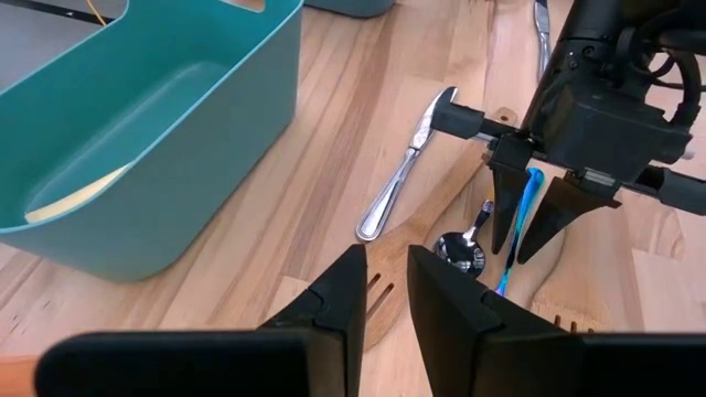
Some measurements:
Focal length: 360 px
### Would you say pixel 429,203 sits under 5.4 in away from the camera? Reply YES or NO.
NO

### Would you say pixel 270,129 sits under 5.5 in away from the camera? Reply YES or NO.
NO

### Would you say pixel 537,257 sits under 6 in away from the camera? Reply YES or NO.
NO

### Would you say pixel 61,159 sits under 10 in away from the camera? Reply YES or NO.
NO

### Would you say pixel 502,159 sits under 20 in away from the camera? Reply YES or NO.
YES

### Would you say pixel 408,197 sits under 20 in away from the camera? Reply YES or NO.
YES

